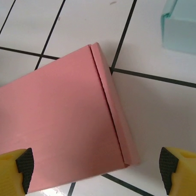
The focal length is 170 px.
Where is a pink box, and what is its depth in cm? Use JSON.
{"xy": [45, 132], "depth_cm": 14.0}
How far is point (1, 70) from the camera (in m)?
0.242
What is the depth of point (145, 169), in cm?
14.3
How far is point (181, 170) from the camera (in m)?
0.072
